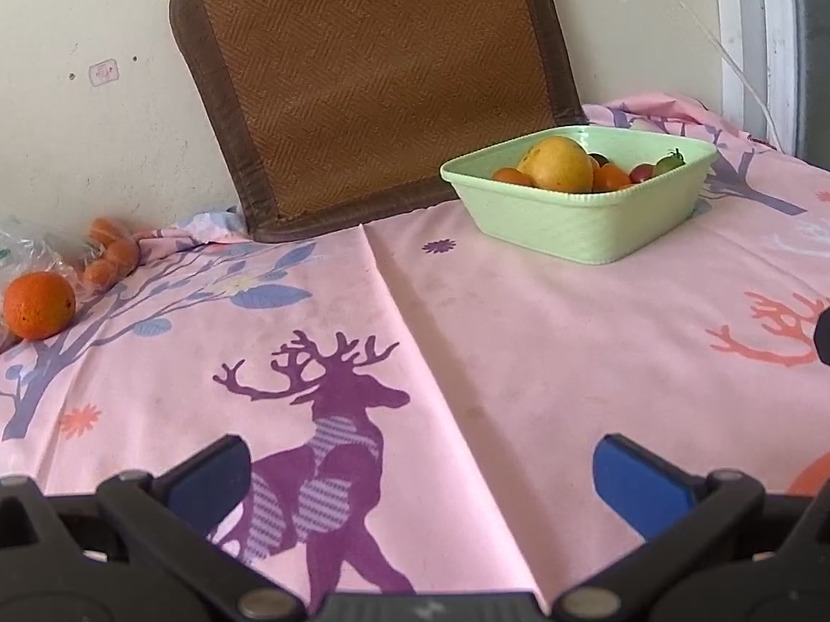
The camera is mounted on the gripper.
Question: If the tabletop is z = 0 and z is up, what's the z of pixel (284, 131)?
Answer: 0.077 m.

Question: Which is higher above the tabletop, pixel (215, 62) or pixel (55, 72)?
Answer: Pixel (55, 72).

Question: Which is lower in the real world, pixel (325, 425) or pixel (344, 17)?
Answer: Pixel (325, 425).

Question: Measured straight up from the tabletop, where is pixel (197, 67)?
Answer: 0.171 m.

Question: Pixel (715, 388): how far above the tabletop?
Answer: 0.000 m.

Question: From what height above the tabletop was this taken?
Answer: 0.171 m.

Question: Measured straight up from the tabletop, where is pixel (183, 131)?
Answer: 0.107 m.

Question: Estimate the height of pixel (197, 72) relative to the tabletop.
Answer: 0.166 m.

